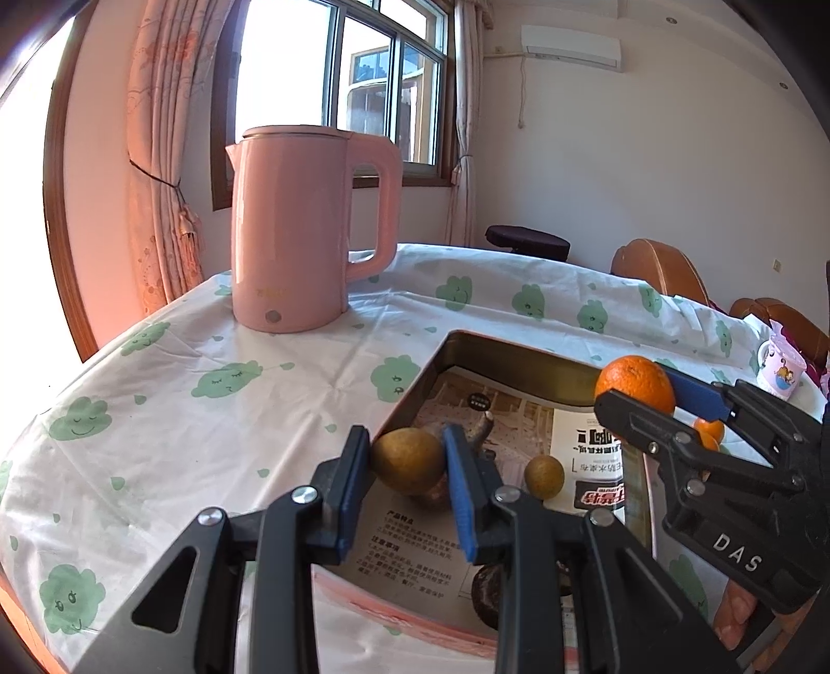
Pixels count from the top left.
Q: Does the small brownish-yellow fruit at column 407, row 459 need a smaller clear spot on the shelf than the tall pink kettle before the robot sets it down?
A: Yes
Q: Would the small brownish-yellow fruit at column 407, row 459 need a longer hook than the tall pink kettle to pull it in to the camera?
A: No
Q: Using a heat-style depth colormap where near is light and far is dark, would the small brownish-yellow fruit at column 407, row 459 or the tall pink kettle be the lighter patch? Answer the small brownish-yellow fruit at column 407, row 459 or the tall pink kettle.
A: The small brownish-yellow fruit
